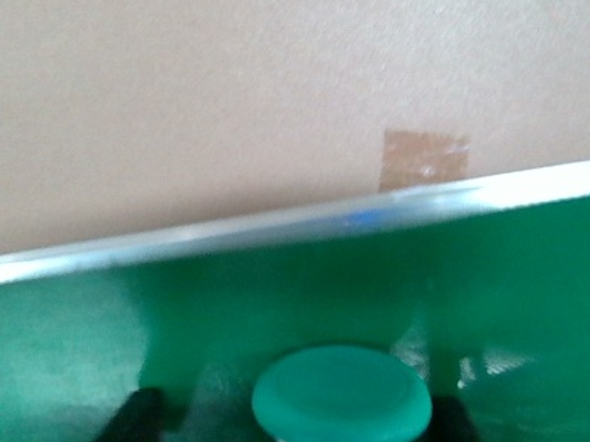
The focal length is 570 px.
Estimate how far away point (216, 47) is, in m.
0.20
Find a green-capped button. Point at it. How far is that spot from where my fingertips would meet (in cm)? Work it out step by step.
Where the fingertips would meet: at (299, 417), depth ~ 16.4 cm
Green-capped button: at (344, 403), depth ~ 11.9 cm
Ahead = object depth - fingertip depth = 11.9 - 16.4 = -4.5 cm
Right of the fingertips ~ 1.2 cm
Down from the fingertips ~ -1.9 cm
Straight-line distance = sqrt(ahead**2 + right**2 + down**2) = sqrt((-4.5)**2 + 1.2**2 + (-1.9)**2) = 5.0 cm
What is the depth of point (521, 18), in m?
0.19
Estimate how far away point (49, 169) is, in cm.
20.8
